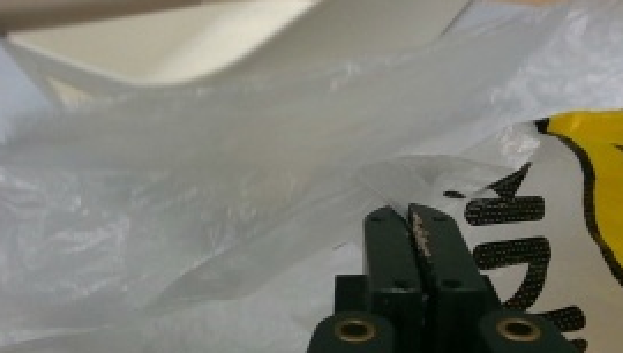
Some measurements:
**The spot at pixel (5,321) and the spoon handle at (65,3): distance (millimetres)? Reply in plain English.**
The distance of the spot at pixel (5,321) from the spoon handle at (65,3) is about 161 mm.

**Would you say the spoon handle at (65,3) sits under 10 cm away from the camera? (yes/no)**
No

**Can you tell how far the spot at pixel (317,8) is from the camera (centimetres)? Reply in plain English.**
The distance between the lens and the spot at pixel (317,8) is 20.8 cm.

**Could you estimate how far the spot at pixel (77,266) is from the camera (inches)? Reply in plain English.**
In camera coordinates, the spot at pixel (77,266) has a depth of 10.6 in.

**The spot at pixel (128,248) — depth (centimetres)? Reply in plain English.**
The spot at pixel (128,248) appears at a camera distance of 26.8 cm.

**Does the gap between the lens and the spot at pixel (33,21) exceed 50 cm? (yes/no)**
No

